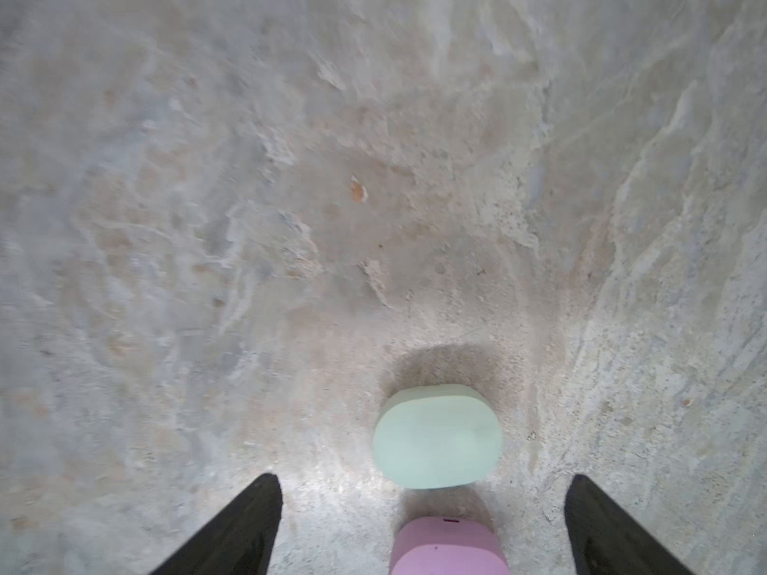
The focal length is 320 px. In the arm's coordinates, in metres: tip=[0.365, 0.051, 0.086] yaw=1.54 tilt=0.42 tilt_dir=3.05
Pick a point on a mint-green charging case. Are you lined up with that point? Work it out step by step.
Mint-green charging case: at (437, 441)
Going straight down, the gripper lands at: (417, 419)
Offset right in the image ≈ 0.009 m
Offset up in the image ≈ -0.010 m
Image right, in the arm's axes = (cos(yaw), sin(yaw)) = (cos(1.54), sin(1.54)) = (0.031, 1.000)
Image up, in the arm's axes = (-sin(yaw), cos(yaw)) = (-1.000, 0.031)
Move = offset right · image right + offset up · image up = 0.009 · (0.031, 1.000) + (-0.010) · (-1.000, 0.031) = (0.010, 0.009) m
Target = tip + move = (0.365, 0.051) + (0.010, 0.009) = (0.375, 0.060) m
Distance to move = √(0.010² + 0.009²) = 0.013 m
Lined up (within 0.02 m)? 0.013 < 0.02, so yes
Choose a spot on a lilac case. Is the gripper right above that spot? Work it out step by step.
Lilac case: at (440, 545)
Going straight down, the gripper lands at: (417, 419)
Offset right in the image ≈ 0.012 m
Offset up in the image ≈ -0.059 m
Image right, in the arm's axes = (cos(yaw), sin(yaw)) = (cos(1.54), sin(1.54)) = (0.031, 1.000)
Image up, in the arm's axes = (-sin(yaw), cos(yaw)) = (-1.000, 0.031)
Move = offset right · image right + offset up · image up = 0.012 · (0.031, 1.000) + (-0.059) · (-1.000, 0.031) = (0.059, 0.010) m
Target = tip + move = (0.365, 0.051) + (0.059, 0.010) = (0.424, 0.061) m
Distance to move = √(0.059² + 0.010²) = 0.060 m
Lined up (within 0.02 m)? 0.060 ≥ 0.02, so no
